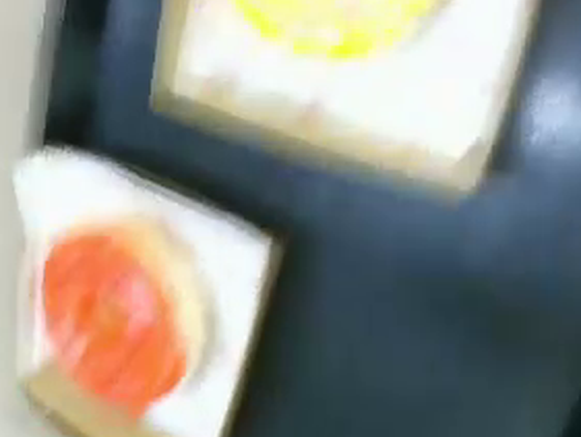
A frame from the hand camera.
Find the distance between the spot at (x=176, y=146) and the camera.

343mm

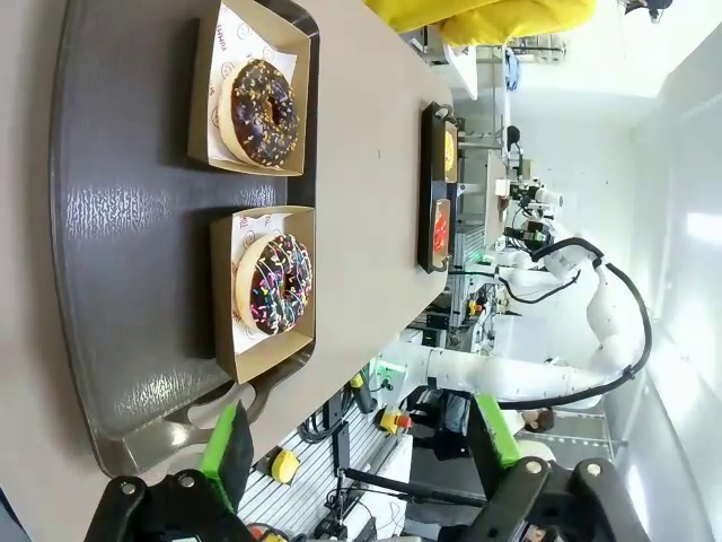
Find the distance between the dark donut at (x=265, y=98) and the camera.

316mm

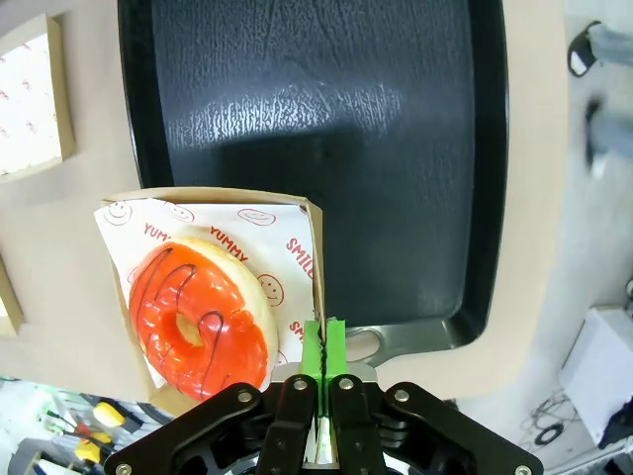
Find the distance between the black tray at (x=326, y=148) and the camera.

271mm

